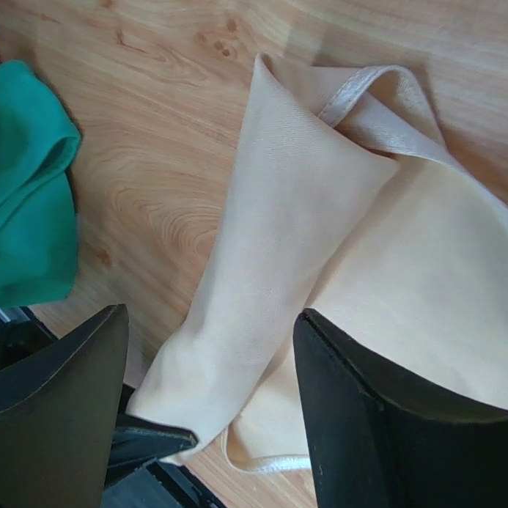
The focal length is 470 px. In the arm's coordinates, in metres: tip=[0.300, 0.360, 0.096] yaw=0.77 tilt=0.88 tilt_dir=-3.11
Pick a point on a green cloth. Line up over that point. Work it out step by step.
Green cloth: at (12, 235)
Spot straight below the gripper: (334, 254)
Offset right in the image ≈ -0.209 m
Offset up in the image ≈ -0.020 m, after correcting for the viewing angle (in raw pixels, the point is above the landing spot)
Image right, in the arm's axes = (cos(yaw), sin(yaw)) = (cos(0.77), sin(0.77)) = (0.718, 0.696)
Image up, in the arm's axes = (-sin(yaw), cos(yaw)) = (-0.696, 0.718)
Move = offset right · image right + offset up · image up = -0.209 · (0.718, 0.696) + (-0.020) · (-0.696, 0.718) = (-0.136, -0.160) m
Target = tip + move = (0.300, 0.360) + (-0.136, -0.160) = (0.164, 0.200) m
Length of the move = √((-0.136)² + (-0.160)²) = 0.210 m
Lined up before moving (within 0.02 m)? 0.210 ≥ 0.02, so no
